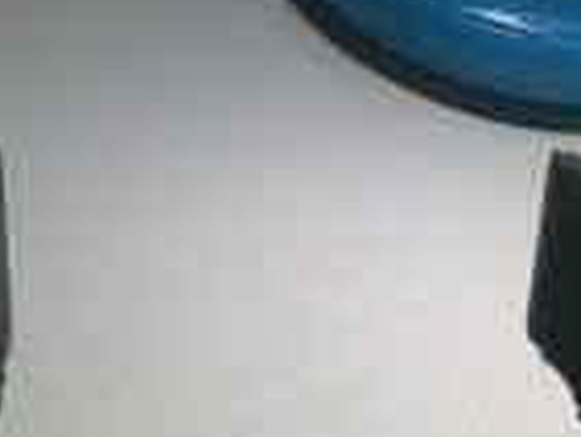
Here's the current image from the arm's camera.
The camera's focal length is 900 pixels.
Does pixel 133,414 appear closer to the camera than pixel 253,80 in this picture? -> yes
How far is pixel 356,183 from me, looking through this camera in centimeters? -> 21.1
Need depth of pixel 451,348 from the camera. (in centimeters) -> 18.7
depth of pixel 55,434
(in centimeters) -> 15.5
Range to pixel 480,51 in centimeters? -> 22.7
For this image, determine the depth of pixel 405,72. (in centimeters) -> 23.6
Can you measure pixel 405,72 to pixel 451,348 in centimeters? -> 8.1
